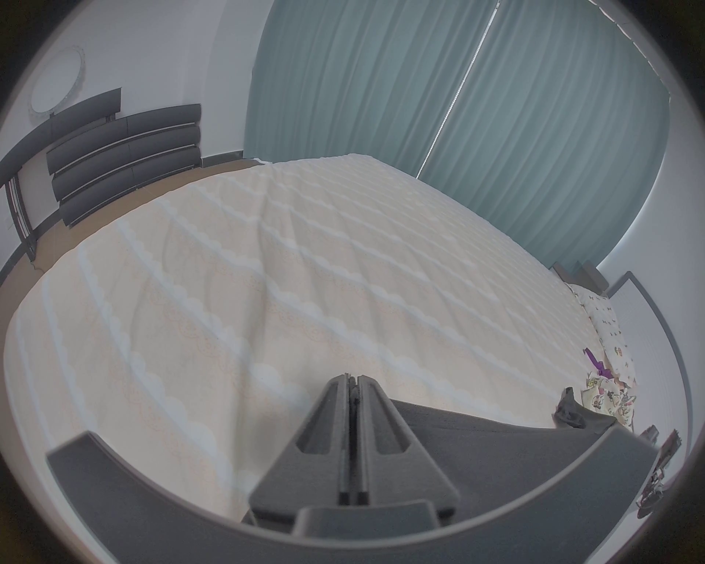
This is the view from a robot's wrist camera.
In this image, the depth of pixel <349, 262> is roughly 27 centimeters.
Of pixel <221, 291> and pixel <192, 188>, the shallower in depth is pixel <221, 291>.
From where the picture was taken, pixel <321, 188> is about 43 centimeters away.
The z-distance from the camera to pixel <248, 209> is 29 centimeters.
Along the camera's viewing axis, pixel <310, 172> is 49 centimeters out.
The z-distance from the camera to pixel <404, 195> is 60 centimeters.
